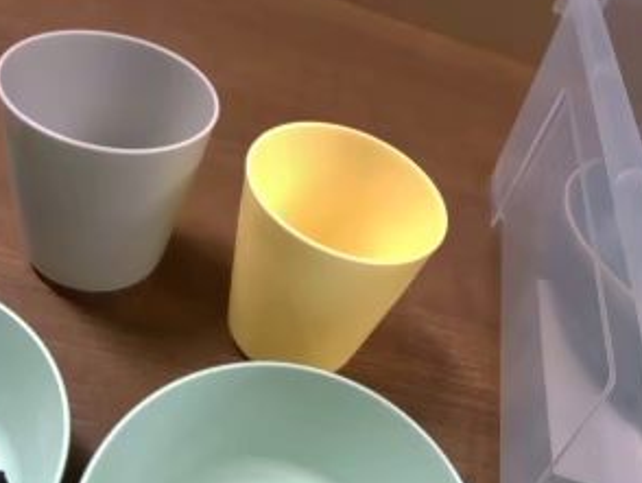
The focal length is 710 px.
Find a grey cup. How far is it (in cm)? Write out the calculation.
Location: (110, 108)
Edges: (96, 31), (140, 278)
Apparent size = sqrt((140 - 96)^2 + (278 - 31)^2) = 251 px
Physical size: about 10.0 cm
Depth = focal length * physical size / apparent size = 710 * 10.0 / 251 = 28.3 cm
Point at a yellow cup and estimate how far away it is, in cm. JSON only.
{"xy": [343, 213], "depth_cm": 30.0}
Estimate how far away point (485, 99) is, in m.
0.537
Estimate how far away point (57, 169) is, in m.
0.239
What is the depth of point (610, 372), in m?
0.221
